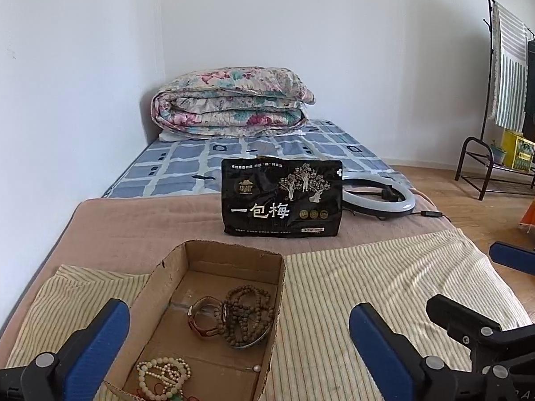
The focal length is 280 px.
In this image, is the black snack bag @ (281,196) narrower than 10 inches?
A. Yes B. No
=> A
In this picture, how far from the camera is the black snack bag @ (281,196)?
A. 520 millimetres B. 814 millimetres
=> A
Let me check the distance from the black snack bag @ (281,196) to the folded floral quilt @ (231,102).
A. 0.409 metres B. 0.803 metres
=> B
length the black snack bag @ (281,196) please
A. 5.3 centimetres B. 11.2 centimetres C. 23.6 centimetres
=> C
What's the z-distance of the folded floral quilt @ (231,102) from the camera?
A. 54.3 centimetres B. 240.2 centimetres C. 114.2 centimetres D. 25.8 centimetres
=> C
